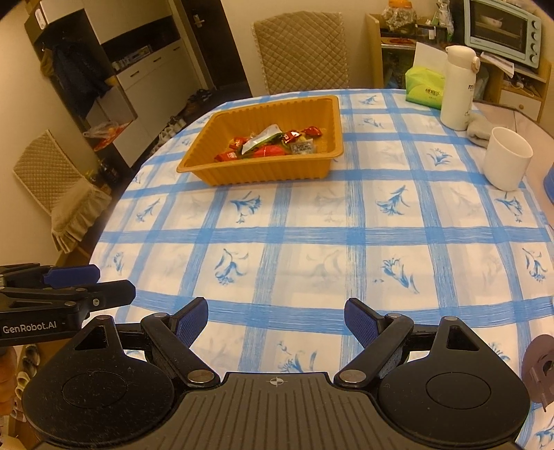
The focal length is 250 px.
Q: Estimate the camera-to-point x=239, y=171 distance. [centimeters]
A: 41 centimetres
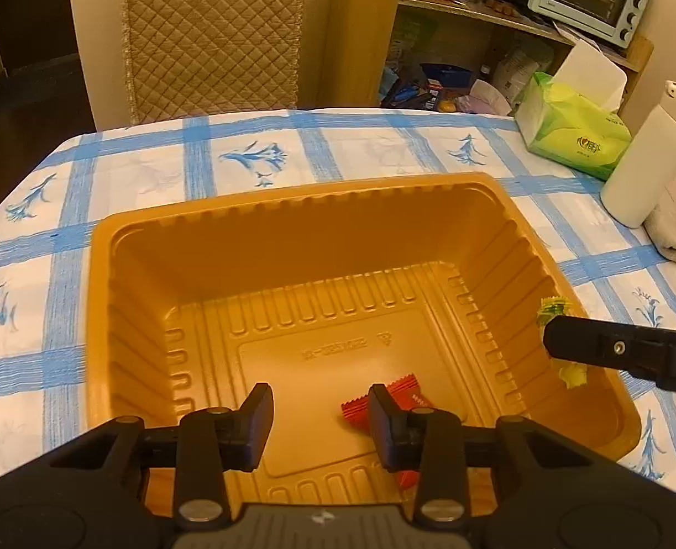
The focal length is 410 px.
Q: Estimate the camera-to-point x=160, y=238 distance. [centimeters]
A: 23 centimetres
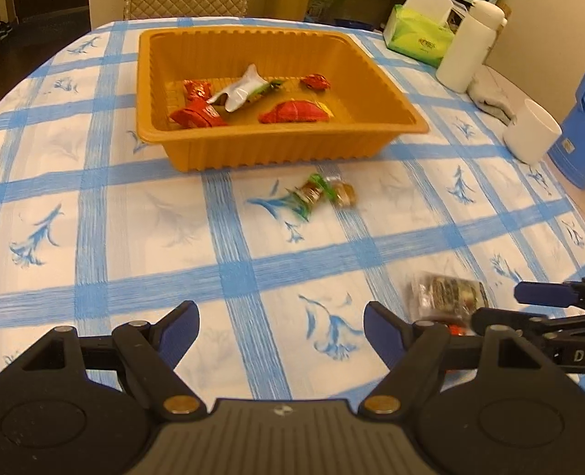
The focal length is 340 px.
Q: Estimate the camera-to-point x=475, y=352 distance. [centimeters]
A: 8 centimetres
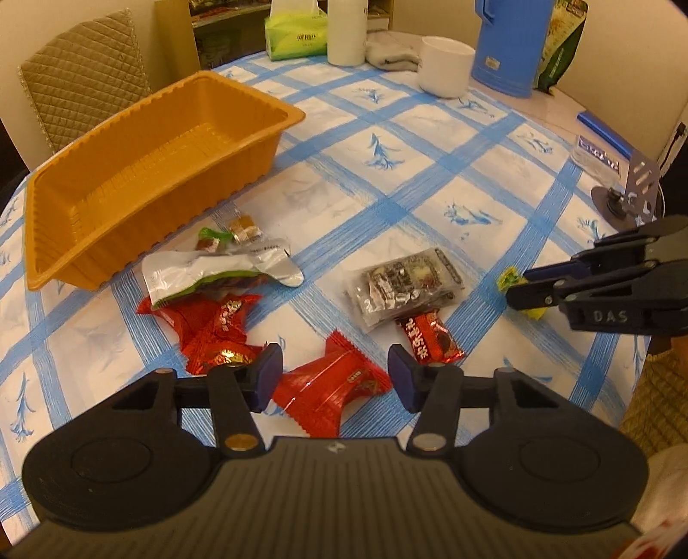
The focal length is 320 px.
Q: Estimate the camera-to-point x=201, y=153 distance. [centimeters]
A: 33 centimetres
